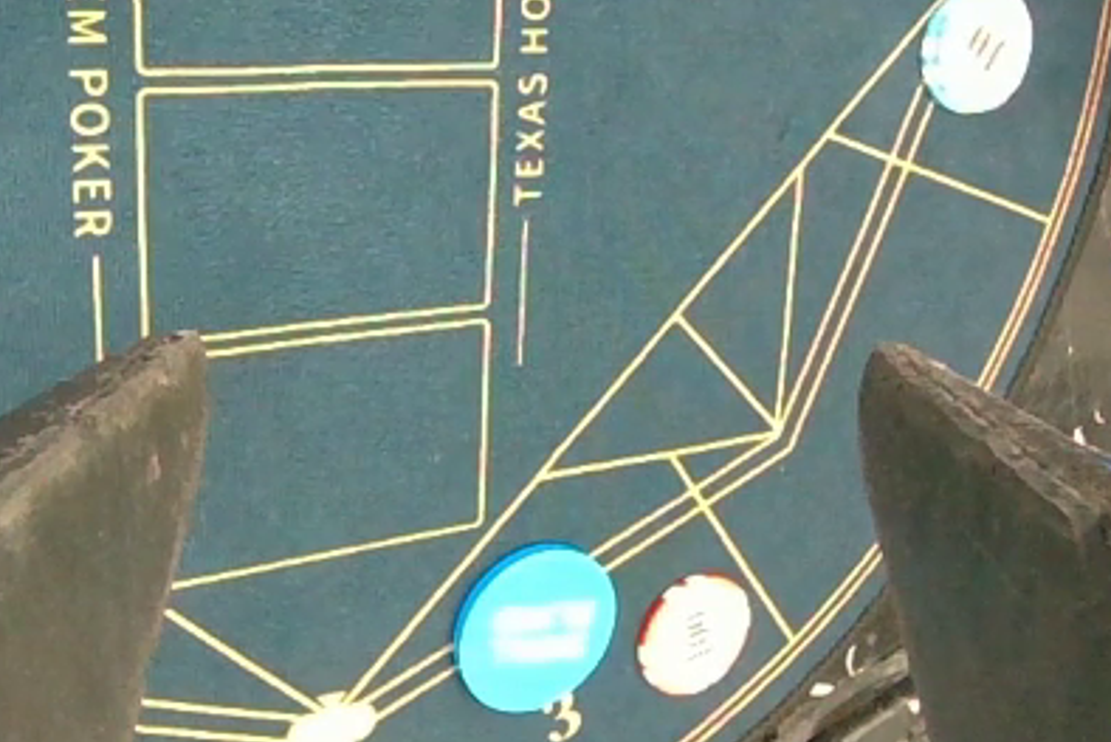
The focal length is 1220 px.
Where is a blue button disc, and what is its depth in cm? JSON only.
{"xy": [537, 616], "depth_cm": 34.7}
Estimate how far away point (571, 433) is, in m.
0.345
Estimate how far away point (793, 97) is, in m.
0.357
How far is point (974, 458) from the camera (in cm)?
11.0
